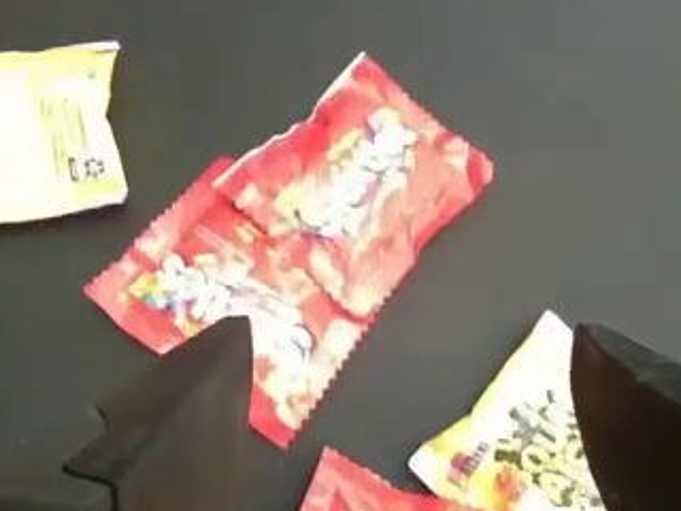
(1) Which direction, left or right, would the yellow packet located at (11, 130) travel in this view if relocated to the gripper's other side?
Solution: right
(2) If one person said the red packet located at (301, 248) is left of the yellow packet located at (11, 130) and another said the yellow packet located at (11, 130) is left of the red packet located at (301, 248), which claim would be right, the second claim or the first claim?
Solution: the second claim
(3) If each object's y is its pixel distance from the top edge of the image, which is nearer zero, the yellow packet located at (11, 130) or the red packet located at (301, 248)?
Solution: the yellow packet
